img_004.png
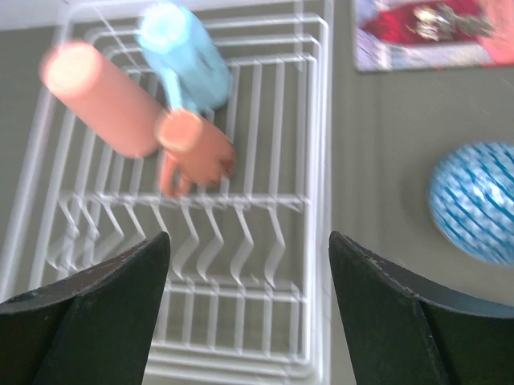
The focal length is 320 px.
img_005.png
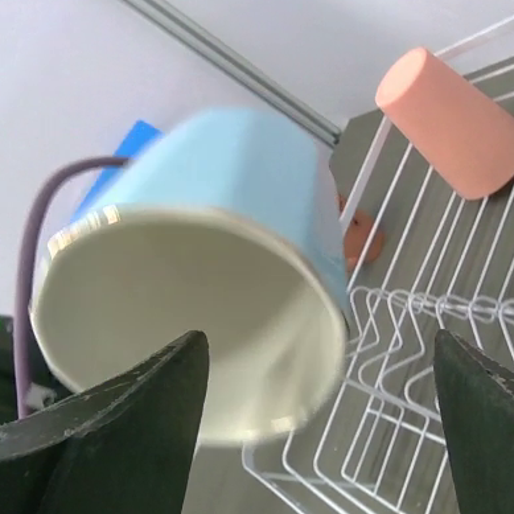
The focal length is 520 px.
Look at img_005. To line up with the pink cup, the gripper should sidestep right.
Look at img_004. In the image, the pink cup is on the left.
